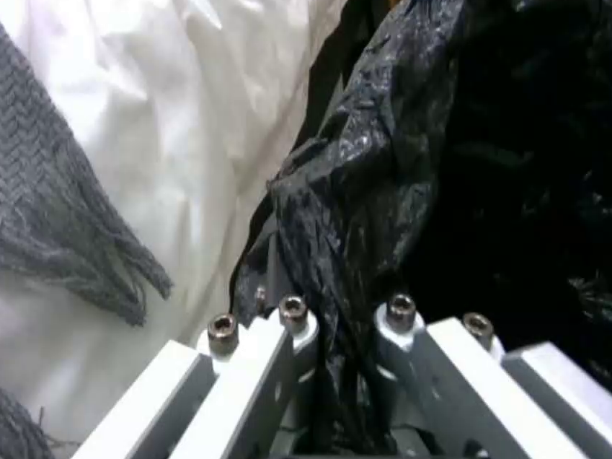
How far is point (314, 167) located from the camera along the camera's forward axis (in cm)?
11.7

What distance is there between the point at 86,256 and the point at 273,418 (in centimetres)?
17.5

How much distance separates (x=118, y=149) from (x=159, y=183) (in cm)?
3.8

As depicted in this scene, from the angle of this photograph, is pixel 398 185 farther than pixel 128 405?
Yes

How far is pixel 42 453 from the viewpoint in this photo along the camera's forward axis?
0.171m

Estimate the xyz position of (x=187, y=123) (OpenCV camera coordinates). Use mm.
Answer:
(-100, -68, 292)

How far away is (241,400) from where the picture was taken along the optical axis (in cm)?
7.2

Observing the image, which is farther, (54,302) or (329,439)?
(54,302)

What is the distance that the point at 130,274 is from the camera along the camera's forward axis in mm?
227

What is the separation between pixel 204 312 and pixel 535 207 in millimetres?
255

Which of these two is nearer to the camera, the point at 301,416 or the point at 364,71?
the point at 301,416

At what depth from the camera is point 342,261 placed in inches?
4.23

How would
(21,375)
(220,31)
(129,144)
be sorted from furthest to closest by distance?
(220,31) > (129,144) > (21,375)

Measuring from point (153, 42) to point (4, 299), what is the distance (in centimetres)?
17.1

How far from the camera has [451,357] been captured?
7.7 cm

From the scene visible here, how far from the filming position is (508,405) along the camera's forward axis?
0.219ft

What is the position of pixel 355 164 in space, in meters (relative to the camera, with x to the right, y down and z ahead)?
(0.015, -0.015, 0.111)

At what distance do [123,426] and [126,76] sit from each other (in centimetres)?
23.4

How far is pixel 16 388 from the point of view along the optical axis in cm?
17.5

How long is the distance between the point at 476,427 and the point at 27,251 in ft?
0.709

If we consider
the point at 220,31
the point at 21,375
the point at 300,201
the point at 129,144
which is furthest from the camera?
the point at 220,31

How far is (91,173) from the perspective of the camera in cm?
20.4

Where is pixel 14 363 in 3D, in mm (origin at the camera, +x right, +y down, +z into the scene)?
(-152, 52, 175)
